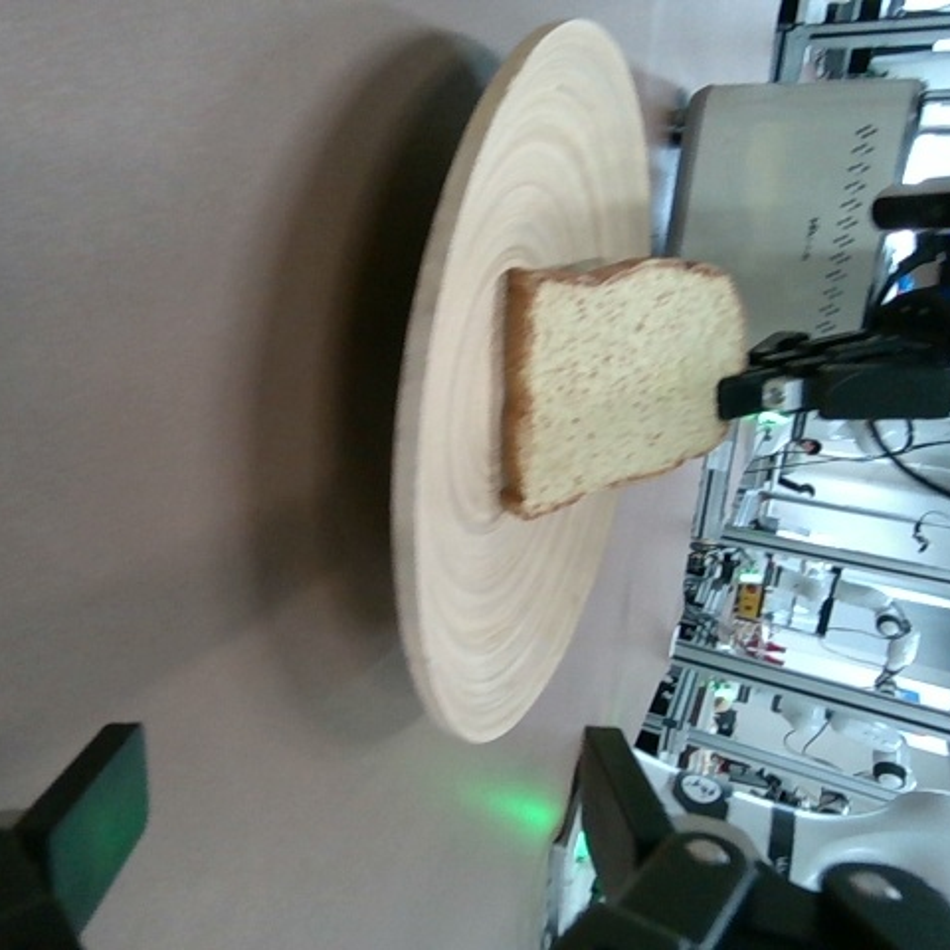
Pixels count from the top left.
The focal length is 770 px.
For the fingers to line up with the plate at 466,594, the hand should shift 3.4 centimeters to the right.
Ignoring sideways offset, the plate at 466,594 is ahead of the fingertips along the gripper's axis by 17.2 centimeters.
